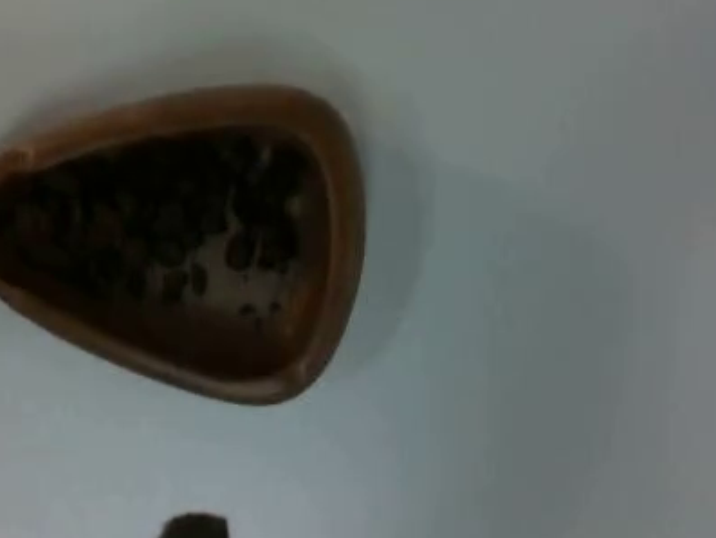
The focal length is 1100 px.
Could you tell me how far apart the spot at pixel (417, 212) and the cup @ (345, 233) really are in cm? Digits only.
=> 2.9
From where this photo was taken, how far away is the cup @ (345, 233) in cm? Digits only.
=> 25.7
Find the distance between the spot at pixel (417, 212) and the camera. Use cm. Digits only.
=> 27.9
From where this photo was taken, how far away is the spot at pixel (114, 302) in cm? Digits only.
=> 26.5
